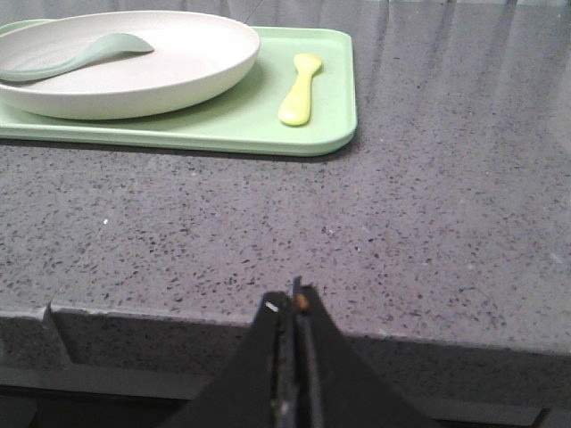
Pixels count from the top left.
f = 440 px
camera depth of the spot at x=155, y=71: 39.3 centimeters
estimated depth of the spot at x=153, y=335: 17.9 centimeters
the spot at x=484, y=178 distance to camera: 26.0 centimeters
lens-to-spot at x=424, y=403 distance: 18.4 centimeters
sensor-to-spot at x=310, y=122 distance: 31.7 centimeters
measured distance the spot at x=296, y=259 to the spot at x=155, y=71: 26.7 centimeters
3D dist the spot at x=153, y=335 to the spot at x=484, y=178: 20.1 centimeters
the spot at x=383, y=221 depth from viewpoint: 22.6 centimeters
